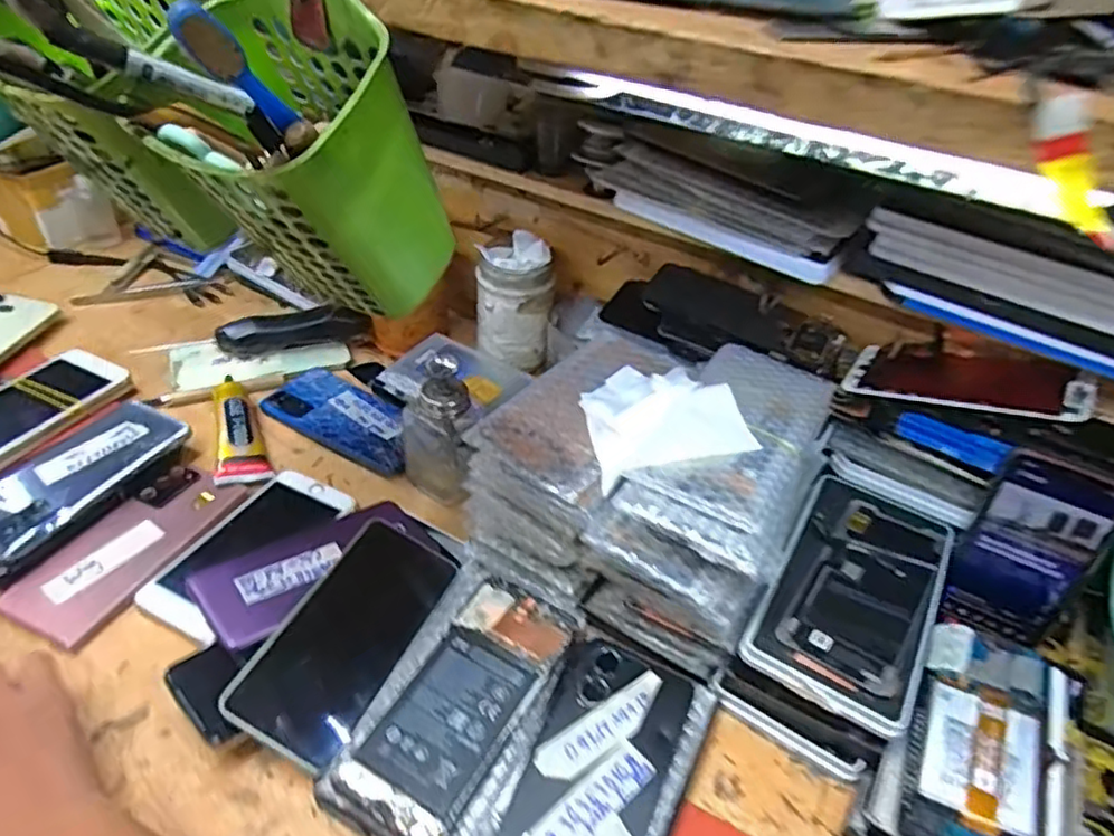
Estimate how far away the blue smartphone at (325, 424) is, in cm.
67.3
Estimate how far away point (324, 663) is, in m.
0.466
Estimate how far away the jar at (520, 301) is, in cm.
71.7
